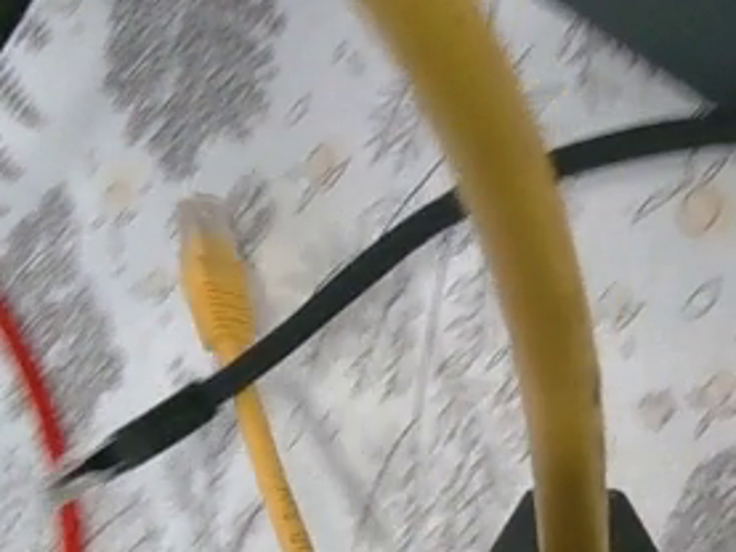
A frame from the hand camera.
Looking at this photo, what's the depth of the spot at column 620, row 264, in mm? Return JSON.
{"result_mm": 228}
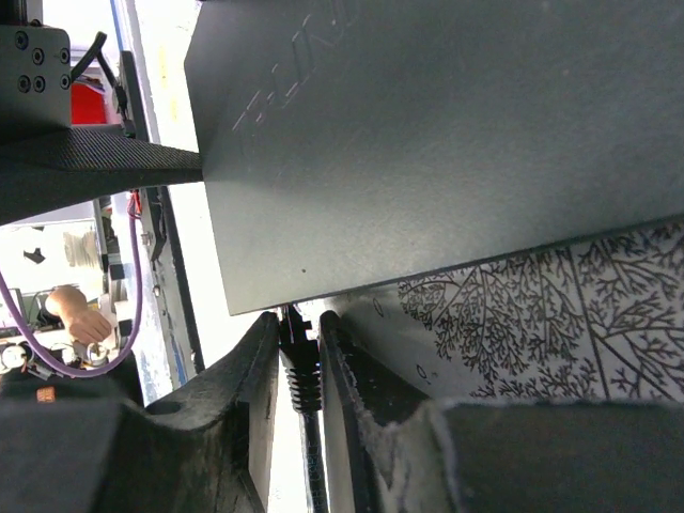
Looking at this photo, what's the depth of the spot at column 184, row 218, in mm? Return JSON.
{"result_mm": 322}
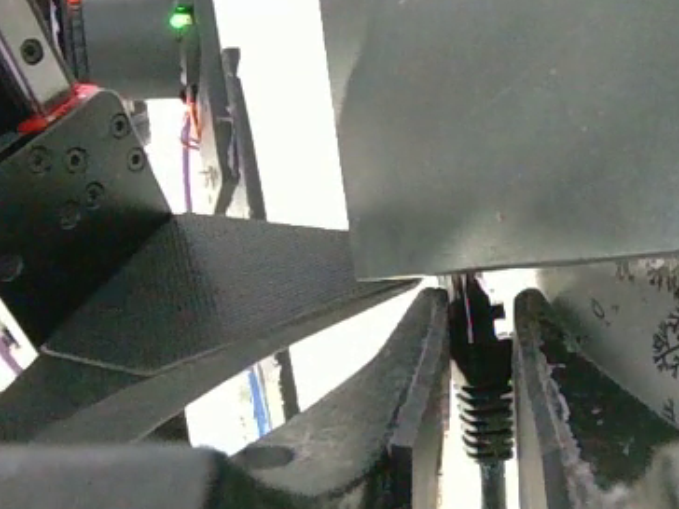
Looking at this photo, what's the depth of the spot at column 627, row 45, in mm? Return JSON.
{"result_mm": 73}
